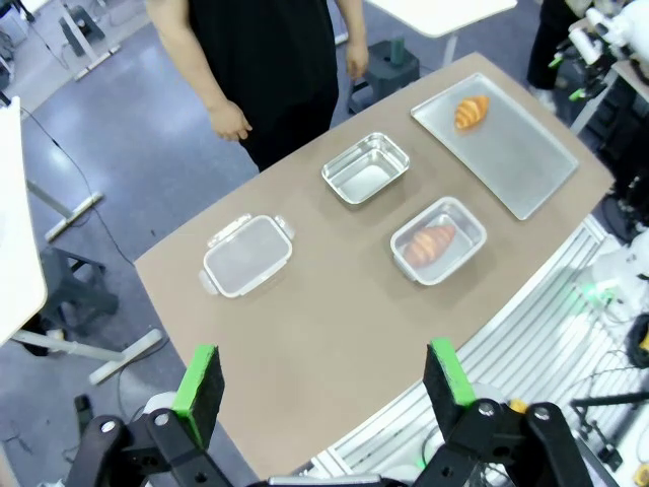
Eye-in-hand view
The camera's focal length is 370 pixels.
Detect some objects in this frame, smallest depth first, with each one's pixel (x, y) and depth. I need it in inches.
croissant: [428, 245]; 29.7 in
silver metal container: [471, 234]; 30.2 in
clear plastic container: [249, 251]; 31.6 in
white table: [23, 290]; 31.8 in
white table: [548, 343]; 32.0 in
silver metal tray: [511, 152]; 34.0 in
croissant: [472, 110]; 34.1 in
silver metal container: [375, 161]; 34.5 in
gray plastic stool: [59, 267]; 52.1 in
gray plastic stool: [391, 67]; 63.6 in
gray plastic stool: [92, 32]; 90.9 in

